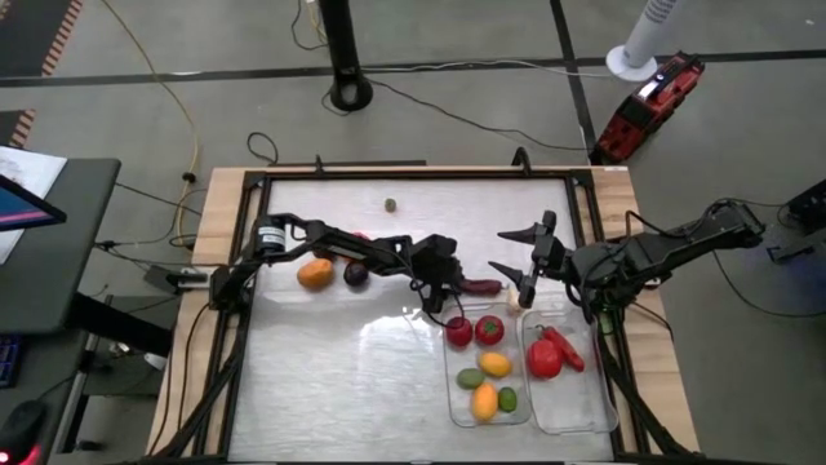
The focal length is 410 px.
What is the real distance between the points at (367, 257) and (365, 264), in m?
0.029
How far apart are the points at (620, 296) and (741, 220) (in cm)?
27.4
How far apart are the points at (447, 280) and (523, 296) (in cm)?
24.0
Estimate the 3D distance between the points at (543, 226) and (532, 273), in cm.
8.7
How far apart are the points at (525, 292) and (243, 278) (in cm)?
56.8
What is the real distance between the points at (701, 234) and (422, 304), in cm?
57.5
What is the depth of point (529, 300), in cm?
71.7
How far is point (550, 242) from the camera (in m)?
0.683
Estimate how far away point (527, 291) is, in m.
0.718
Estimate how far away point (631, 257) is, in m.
0.683
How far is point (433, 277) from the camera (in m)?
0.950
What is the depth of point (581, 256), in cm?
64.2
